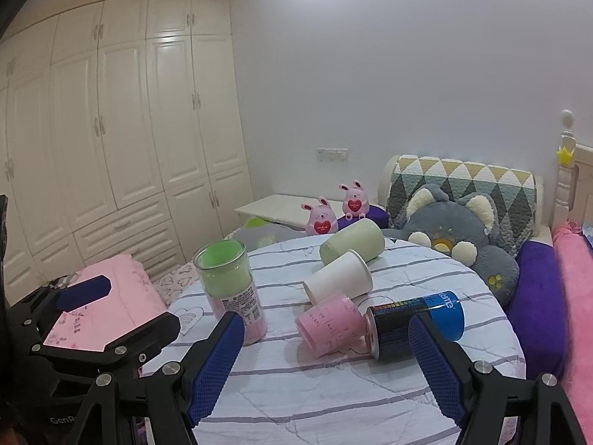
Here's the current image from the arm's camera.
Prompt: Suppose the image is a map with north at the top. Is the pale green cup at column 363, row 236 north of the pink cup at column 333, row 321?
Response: yes

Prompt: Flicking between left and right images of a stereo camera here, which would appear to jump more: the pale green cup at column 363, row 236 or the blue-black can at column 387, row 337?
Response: the blue-black can

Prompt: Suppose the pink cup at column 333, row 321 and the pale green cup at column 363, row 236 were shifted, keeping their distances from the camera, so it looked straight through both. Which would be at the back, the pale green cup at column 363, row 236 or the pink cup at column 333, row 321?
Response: the pale green cup

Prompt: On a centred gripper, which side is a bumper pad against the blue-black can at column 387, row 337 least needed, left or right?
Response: left

